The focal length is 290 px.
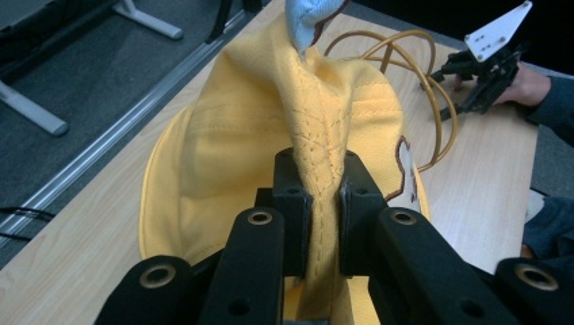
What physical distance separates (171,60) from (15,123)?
29.15 inches

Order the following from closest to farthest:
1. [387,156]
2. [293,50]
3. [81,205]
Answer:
[293,50], [387,156], [81,205]

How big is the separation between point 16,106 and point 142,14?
78.5 centimetres

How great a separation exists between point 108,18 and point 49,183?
108.7 centimetres

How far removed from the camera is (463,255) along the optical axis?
397 millimetres

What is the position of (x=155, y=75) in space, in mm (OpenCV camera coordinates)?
(-658, -437, 1458)

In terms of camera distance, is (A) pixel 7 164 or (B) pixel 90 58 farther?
(B) pixel 90 58

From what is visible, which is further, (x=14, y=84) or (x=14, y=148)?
(x=14, y=84)

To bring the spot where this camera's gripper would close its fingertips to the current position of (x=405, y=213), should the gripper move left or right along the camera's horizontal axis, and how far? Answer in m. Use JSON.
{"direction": "right", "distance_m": 0.021}

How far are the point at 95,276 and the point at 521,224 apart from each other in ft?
1.95

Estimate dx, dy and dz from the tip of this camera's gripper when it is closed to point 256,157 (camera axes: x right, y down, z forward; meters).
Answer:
(-0.026, -0.010, 0.043)

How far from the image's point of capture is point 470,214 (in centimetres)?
42.8

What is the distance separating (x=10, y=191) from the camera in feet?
3.71

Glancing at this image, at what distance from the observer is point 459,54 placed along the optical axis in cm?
50.6

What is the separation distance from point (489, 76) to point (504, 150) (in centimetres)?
12.7

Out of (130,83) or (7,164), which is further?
(130,83)

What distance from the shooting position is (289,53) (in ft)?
0.32

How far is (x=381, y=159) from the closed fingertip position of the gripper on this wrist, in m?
0.05

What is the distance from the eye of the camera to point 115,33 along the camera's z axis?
5.346 ft

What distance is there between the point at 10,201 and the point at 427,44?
1493 mm

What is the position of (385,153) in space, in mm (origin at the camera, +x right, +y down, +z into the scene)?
(47, -4, 142)

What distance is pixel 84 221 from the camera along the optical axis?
42.3 centimetres

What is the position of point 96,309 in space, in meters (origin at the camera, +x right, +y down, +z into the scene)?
(-0.238, 0.183, 0.365)

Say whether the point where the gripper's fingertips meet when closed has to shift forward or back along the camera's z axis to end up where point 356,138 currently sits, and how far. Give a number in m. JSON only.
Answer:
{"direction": "forward", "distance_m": 0.032}

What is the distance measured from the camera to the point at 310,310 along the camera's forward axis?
84 mm

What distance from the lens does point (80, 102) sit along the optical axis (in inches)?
53.91

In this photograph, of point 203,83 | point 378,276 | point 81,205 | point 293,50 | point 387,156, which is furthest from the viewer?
point 203,83
